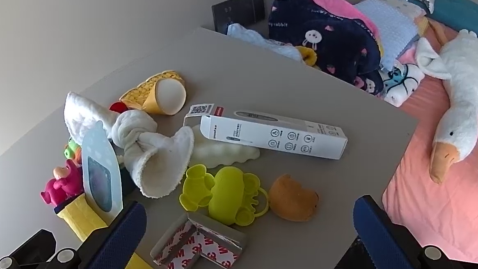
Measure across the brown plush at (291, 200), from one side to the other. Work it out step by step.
True size ≈ 3.3 cm
Edge pixels: (281, 217), (301, 186)
Size in pixels = sqrt((301 - 281)^2 + (217 - 186)^2) = 37 px
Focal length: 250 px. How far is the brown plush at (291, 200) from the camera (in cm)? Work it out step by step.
Depth = focal length * true size / size in pixels = 250 * 3.3 / 37 = 22.3 cm
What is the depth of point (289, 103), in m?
0.335
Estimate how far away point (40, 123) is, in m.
0.359
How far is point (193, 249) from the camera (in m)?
0.196
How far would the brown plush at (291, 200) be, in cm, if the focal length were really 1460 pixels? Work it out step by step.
Depth = focal length * true size / size in pixels = 1460 * 3.3 / 37 = 130.2 cm
